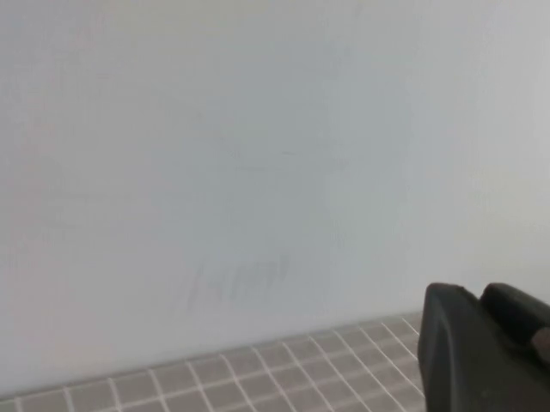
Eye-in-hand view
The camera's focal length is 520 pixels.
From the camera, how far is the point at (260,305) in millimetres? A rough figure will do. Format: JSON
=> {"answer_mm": 679}
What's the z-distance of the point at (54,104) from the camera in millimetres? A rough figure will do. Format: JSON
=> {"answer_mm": 439}
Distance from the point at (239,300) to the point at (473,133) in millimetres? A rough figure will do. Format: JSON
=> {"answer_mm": 394}
